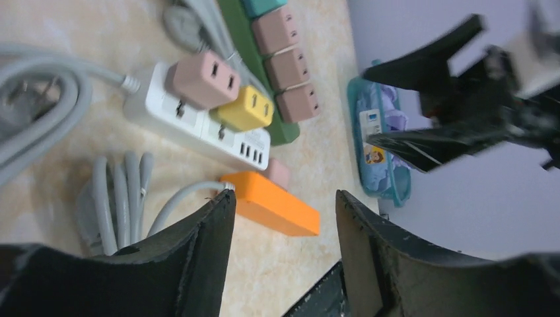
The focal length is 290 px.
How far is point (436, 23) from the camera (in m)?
0.79
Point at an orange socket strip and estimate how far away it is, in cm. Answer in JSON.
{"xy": [269, 206], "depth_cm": 29.4}
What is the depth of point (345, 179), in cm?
62.5
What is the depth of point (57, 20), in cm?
19.7
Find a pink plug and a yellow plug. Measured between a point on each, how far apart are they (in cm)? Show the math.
Pink plug: pixel (203, 80), depth ≈ 21.0 cm
Yellow plug: pixel (245, 115), depth ≈ 25.4 cm
Difference in the image plane ≈ 3.2 cm
Depth difference = 25.4 - 21.0 = 4.4 cm
Total distance = √(difference in the image plane² + depth difference²) = √(3.2² + 4.4²) = 5.4 cm
